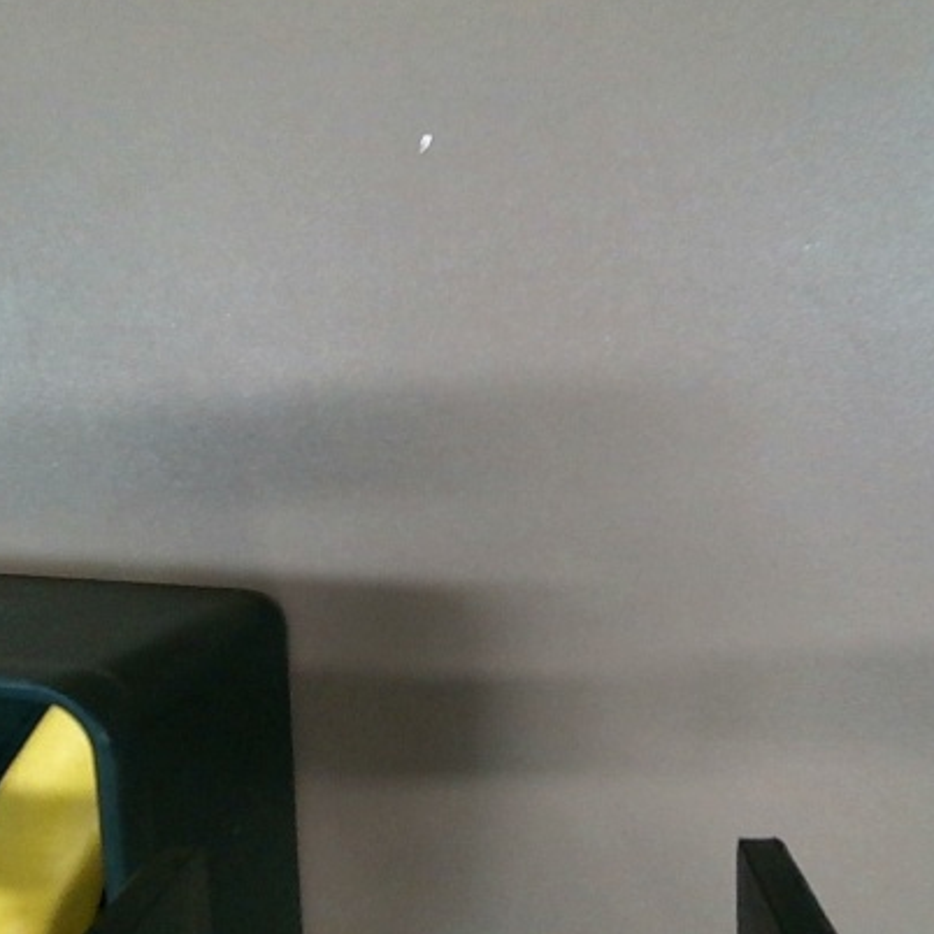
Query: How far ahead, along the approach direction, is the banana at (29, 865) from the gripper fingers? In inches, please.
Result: That'd be 2.0 in.
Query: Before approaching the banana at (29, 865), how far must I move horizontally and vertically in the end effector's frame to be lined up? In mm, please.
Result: Move 112 mm to the left and 28 mm down.
